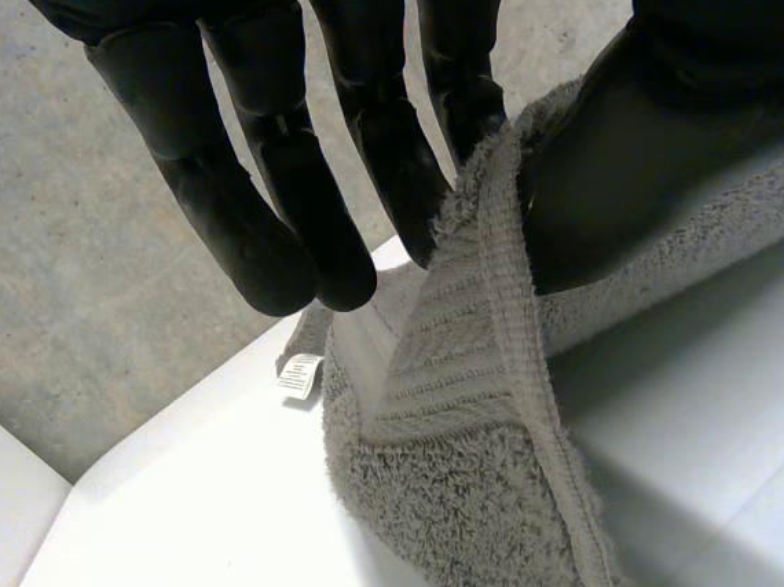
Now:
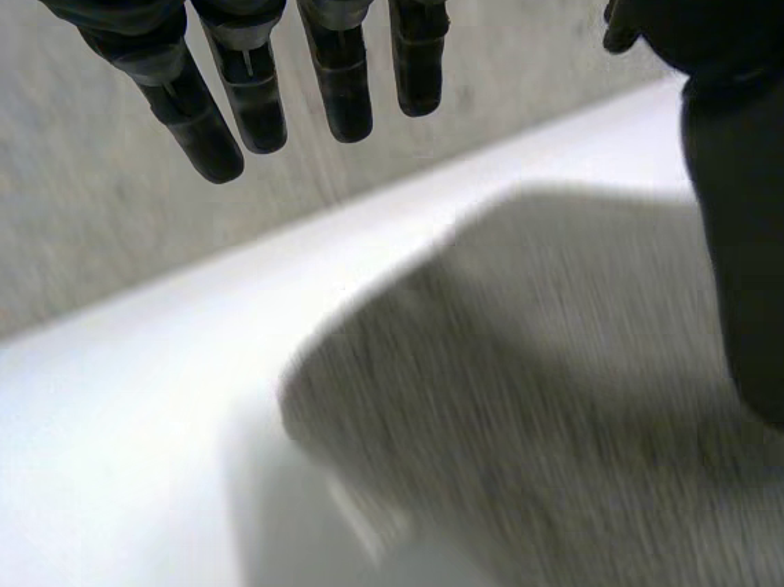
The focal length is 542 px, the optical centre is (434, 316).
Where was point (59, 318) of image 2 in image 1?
[256, 336]
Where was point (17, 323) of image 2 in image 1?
[224, 348]
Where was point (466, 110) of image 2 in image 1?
[570, 53]
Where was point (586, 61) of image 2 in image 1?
out of view
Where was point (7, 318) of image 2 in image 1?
[215, 345]
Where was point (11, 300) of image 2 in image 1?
[216, 328]
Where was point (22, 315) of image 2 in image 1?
[226, 340]
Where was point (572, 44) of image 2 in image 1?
out of view
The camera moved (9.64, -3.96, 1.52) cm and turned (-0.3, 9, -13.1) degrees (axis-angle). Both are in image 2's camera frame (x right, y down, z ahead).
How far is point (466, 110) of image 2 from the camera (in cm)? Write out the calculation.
Same point in image 1: (570, 53)
Lens distortion: small
With the camera's turn undone = (570, 53) rotated by (0.3, -9, 13.1) degrees = (537, 86)
Disparity in x = 537 - 466 = 71 px
Pixels from centre = 537 - 434 = 103 px
Depth = (focal length * move right - pixels from centre * move ahead) / disparity = (542 * 9.64 - 103 * 1.52) / 71 = (5224.88 - 156.56) / 71 = 5068.32 / 71 = 71.4 cm
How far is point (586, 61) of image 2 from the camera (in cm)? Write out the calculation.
Same point in image 1: out of view, so can't triangulate
Depth: about 75.8 cm
